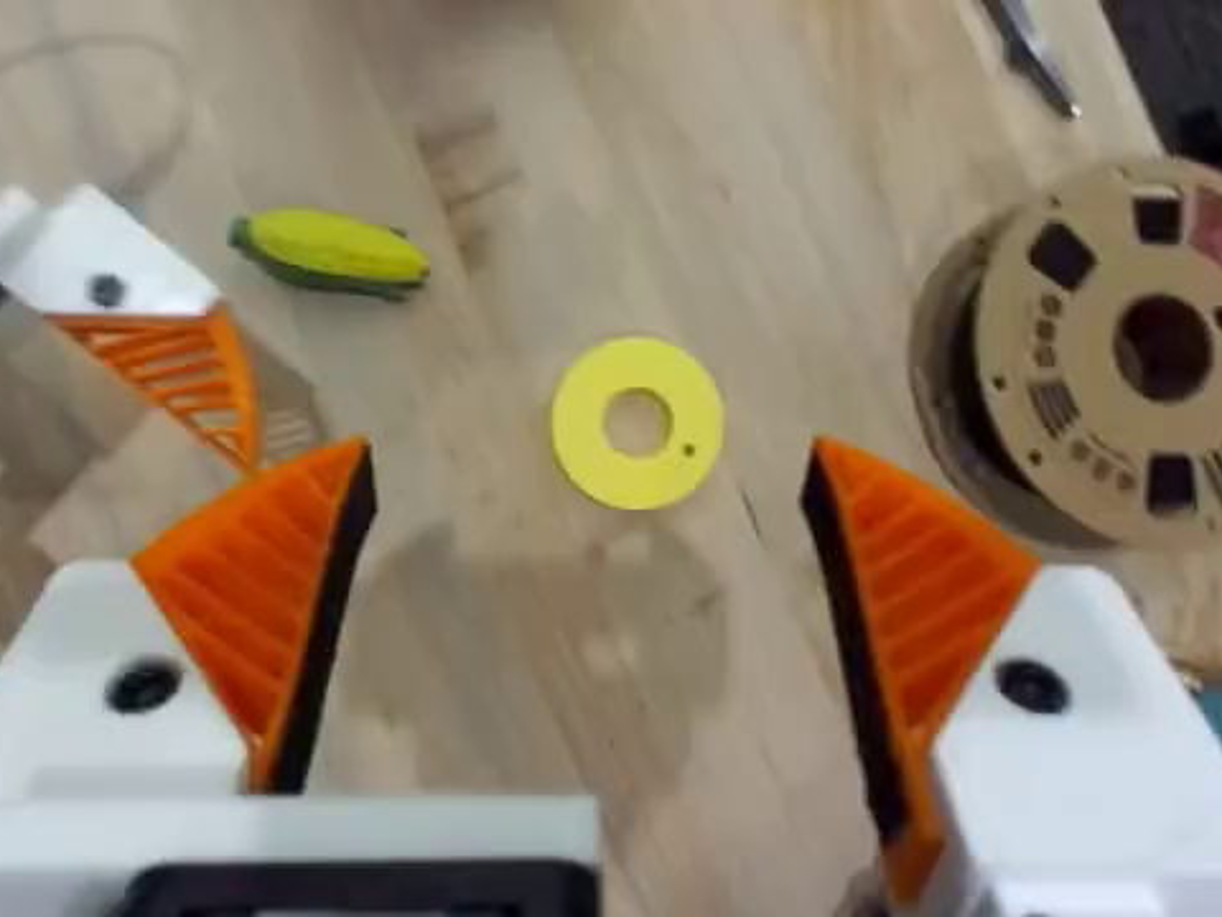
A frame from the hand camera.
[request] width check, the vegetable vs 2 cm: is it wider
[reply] Yep
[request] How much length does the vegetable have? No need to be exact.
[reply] About 9 cm
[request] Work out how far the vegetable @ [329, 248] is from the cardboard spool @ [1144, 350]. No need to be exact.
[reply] About 42 cm
